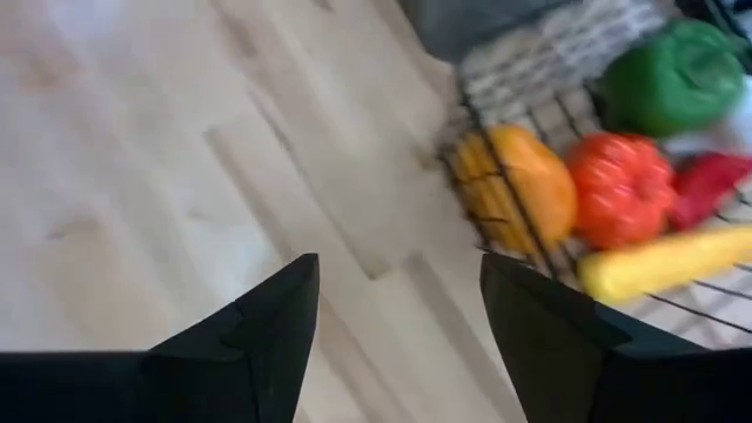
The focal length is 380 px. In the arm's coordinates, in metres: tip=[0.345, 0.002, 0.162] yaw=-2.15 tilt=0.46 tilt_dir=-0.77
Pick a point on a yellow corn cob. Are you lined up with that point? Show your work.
Yellow corn cob: at (628, 272)
Going straight down, the gripper lands at: (366, 256)
Offset right in the image ~ 0.179 m
Offset up in the image ~ -0.009 m
Image right, in the arm's axes = (cos(yaw), sin(yaw)) = (cos(-2.15), sin(-2.15)) = (-0.547, -0.837)
Image up, in the arm's axes = (-sin(yaw), cos(yaw)) = (0.837, -0.547)
Move = offset right * image right + offset up * image up = 0.179 * (-0.547, -0.837) + (-0.009) * (0.837, -0.547) = (-0.105, -0.145) m
Target = tip + move = (0.345, 0.002) + (-0.105, -0.145) = (0.240, -0.143) m
Distance to move = sqrt((-0.105)**2 + (-0.145)**2) = 0.179 m
Lined up (within 0.02 m)? 0.179 >= 0.02, so no
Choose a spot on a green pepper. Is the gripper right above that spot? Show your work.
Green pepper: at (672, 82)
Going straight down, the gripper lands at: (366, 256)
Offset right in the image ~ 0.193 m
Offset up in the image ~ 0.113 m
Image right, in the arm's axes = (cos(yaw), sin(yaw)) = (cos(-2.15), sin(-2.15)) = (-0.547, -0.837)
Image up, in the arm's axes = (-sin(yaw), cos(yaw)) = (0.837, -0.547)
Move = offset right * image right + offset up * image up = 0.193 * (-0.547, -0.837) + 0.113 * (0.837, -0.547) = (-0.011, -0.223) m
Target = tip + move = (0.345, 0.002) + (-0.011, -0.223) = (0.334, -0.221) m
Distance to move = sqrt((-0.011)**2 + (-0.223)**2) = 0.223 m
Lined up (within 0.02 m)? 0.223 >= 0.02, so no
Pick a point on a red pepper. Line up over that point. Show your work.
Red pepper: at (706, 181)
Going straight down, the gripper lands at: (366, 256)
Offset right in the image ~ 0.253 m
Offset up in the image ~ 0.057 m
Image right, in the arm's axes = (cos(yaw), sin(yaw)) = (cos(-2.15), sin(-2.15)) = (-0.547, -0.837)
Image up, in the arm's axes = (-sin(yaw), cos(yaw)) = (0.837, -0.547)
Move = offset right * image right + offset up * image up = 0.253 * (-0.547, -0.837) + 0.057 * (0.837, -0.547) = (-0.091, -0.243) m
Target = tip + move = (0.345, 0.002) + (-0.091, -0.243) = (0.254, -0.241) m
Distance to move = sqrt((-0.091)**2 + (-0.243)**2) = 0.259 m
Lined up before moving (within 0.02 m)? 0.259 >= 0.02, so no
